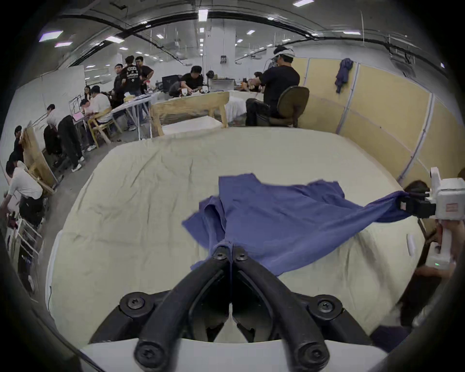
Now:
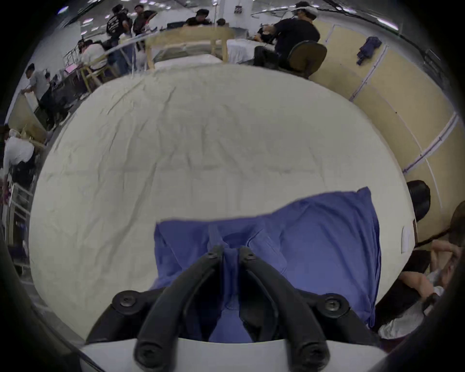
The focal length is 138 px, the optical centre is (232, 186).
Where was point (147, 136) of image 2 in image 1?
[182, 213]
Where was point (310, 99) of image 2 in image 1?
[304, 150]
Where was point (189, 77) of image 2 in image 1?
[200, 148]
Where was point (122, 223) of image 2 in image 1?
hidden
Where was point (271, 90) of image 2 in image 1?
[271, 152]
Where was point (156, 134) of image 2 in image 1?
[190, 211]
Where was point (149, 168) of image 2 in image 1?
[192, 242]
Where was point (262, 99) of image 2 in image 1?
[267, 165]
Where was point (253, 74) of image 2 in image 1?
[252, 137]
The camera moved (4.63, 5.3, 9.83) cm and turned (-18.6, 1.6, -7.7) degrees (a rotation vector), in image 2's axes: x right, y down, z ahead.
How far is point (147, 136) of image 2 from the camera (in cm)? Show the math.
Same point in image 1: (182, 213)
Lens distortion: too large to triangulate
Depth by eye ≈ 27.0 cm
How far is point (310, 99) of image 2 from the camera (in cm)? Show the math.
Same point in image 1: (304, 150)
Lens distortion: too large to triangulate
Depth by eye ≈ 47.4 cm
